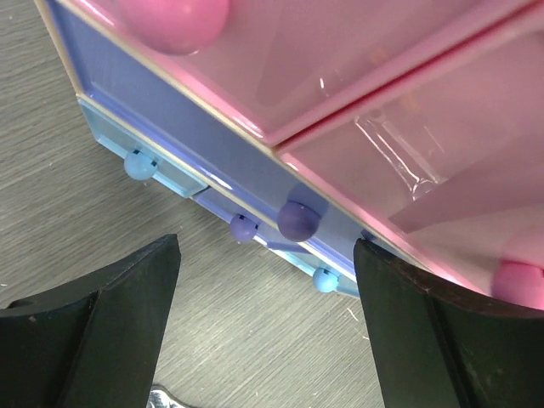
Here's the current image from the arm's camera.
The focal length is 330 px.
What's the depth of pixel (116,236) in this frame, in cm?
22.9 centimeters
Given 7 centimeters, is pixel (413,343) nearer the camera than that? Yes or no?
no
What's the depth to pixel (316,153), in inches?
3.8 inches
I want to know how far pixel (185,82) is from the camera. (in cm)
9.2 centimeters
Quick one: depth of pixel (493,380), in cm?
6.1 centimeters
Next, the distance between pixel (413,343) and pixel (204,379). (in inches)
7.9 inches
